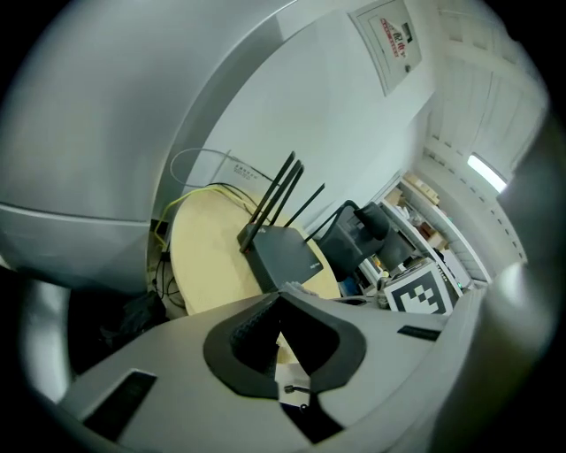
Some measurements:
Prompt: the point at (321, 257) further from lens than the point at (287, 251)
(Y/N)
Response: Y

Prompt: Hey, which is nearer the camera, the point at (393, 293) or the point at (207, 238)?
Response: The point at (393, 293)

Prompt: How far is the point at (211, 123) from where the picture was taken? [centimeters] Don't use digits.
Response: Thirty-seven centimetres

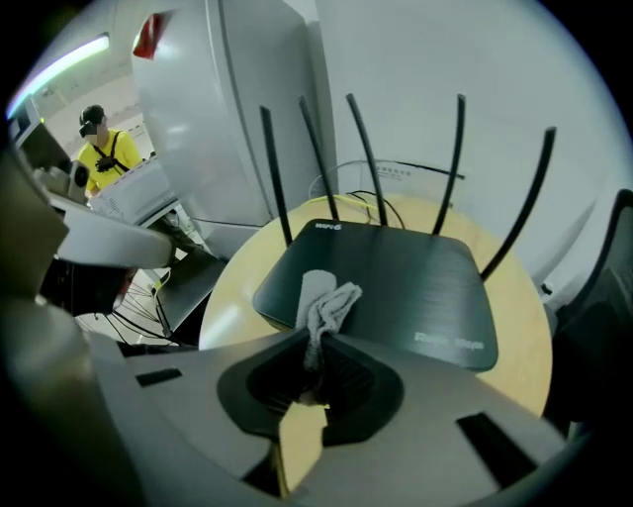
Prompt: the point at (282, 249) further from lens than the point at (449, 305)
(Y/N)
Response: Y

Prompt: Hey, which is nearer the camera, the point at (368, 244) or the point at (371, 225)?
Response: The point at (368, 244)

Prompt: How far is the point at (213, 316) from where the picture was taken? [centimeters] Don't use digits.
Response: Eighteen centimetres

